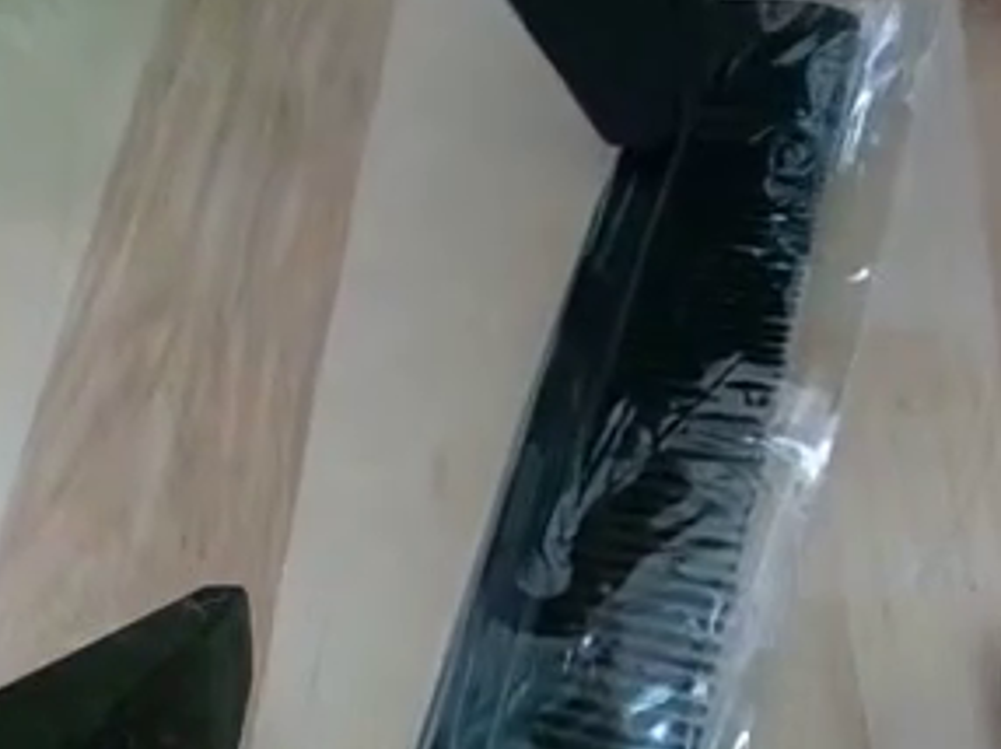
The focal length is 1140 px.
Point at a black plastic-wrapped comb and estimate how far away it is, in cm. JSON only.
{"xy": [575, 705], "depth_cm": 12.5}
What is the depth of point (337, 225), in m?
0.17
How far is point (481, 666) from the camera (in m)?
0.13
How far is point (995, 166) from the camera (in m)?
0.14
